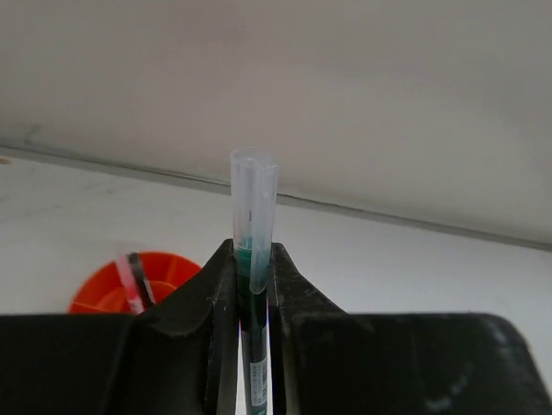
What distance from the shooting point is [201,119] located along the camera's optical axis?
489 millimetres

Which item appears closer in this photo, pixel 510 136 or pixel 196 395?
pixel 196 395

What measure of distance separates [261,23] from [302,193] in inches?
11.62

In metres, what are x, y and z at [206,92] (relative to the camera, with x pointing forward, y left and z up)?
(0.453, 0.084, 0.140)

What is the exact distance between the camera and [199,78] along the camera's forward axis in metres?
0.438

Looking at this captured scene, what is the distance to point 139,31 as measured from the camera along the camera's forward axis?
388 millimetres

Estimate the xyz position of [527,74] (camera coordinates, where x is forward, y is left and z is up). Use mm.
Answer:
(430, -290, 154)

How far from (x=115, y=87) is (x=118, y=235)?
0.185 meters

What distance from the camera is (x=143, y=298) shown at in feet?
1.074

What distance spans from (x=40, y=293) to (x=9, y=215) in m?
0.114

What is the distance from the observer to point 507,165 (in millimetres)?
561

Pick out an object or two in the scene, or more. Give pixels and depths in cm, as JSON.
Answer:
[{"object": "slim pen", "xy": [253, 197], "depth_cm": 10.4}]

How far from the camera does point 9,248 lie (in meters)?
0.429

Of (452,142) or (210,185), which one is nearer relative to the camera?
(452,142)

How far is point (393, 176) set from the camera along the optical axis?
0.583 m

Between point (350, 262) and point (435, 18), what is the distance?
1.110ft

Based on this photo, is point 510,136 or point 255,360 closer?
point 255,360

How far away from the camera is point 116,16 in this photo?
0.376 meters
